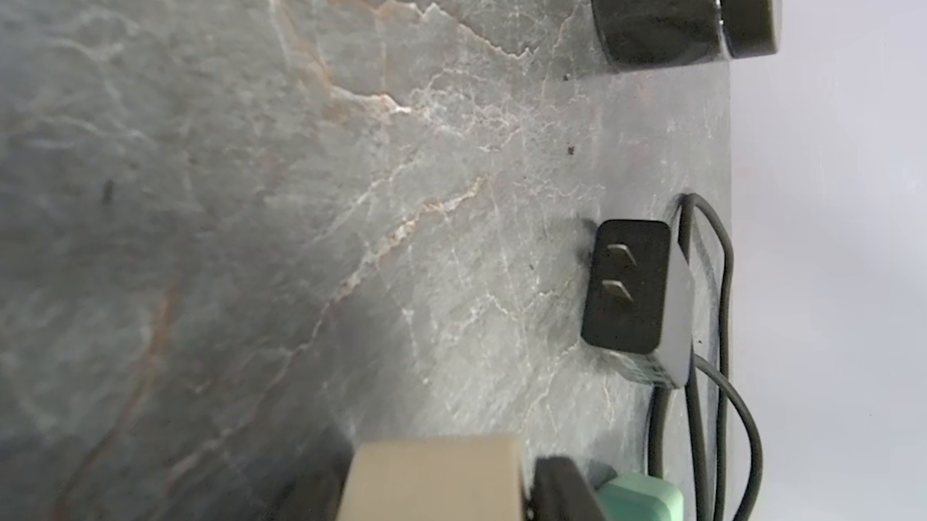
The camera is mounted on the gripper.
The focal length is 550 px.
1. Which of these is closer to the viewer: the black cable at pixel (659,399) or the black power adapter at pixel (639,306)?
The black power adapter.
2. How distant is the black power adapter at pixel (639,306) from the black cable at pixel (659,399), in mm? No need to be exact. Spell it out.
One hundred twelve millimetres.
